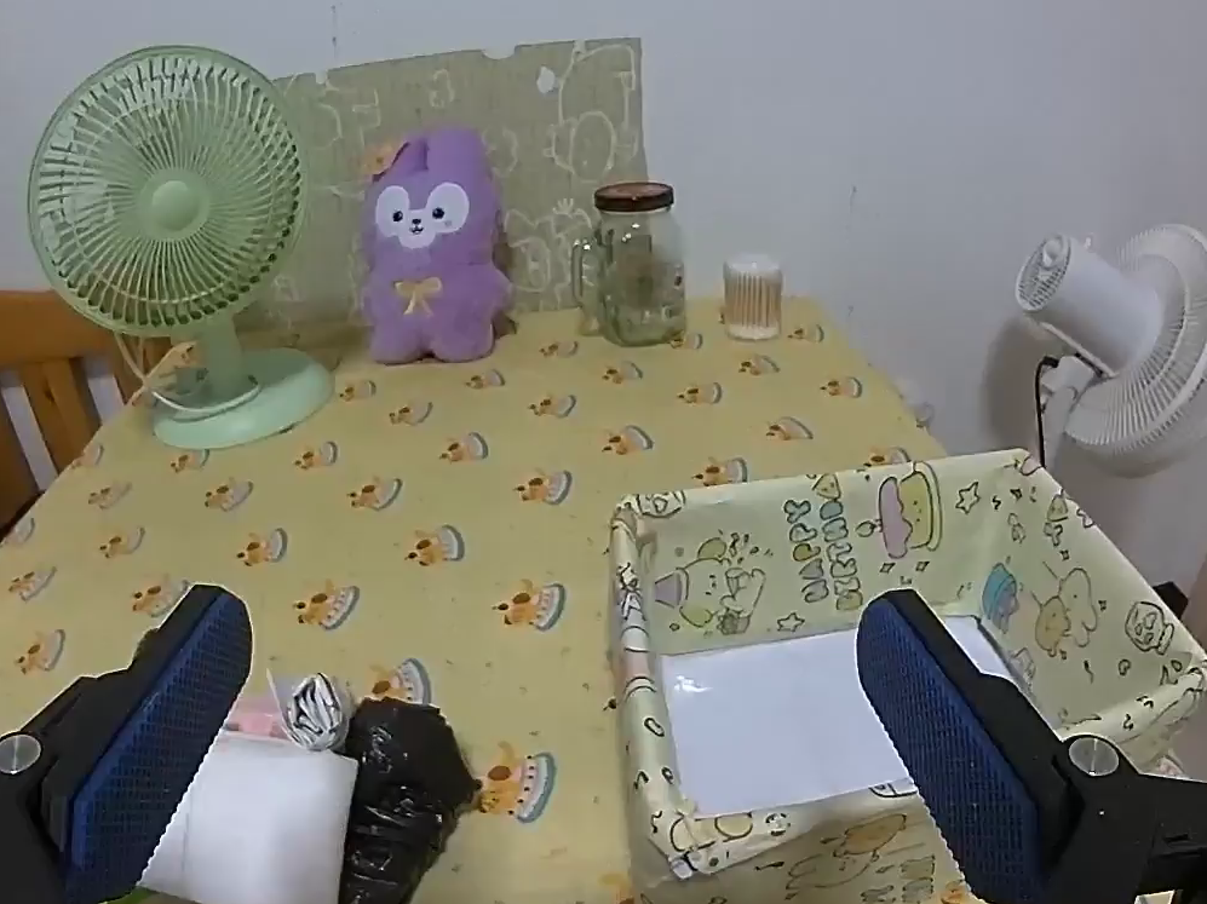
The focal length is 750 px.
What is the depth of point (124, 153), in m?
0.44
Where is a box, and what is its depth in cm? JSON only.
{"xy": [729, 573], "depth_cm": 30.4}
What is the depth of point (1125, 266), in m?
0.63
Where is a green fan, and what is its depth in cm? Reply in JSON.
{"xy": [165, 185], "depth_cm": 44.7}
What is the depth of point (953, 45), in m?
0.67
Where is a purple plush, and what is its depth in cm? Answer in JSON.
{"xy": [434, 289], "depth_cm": 66.5}
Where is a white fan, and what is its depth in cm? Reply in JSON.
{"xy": [1153, 327], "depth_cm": 58.8}
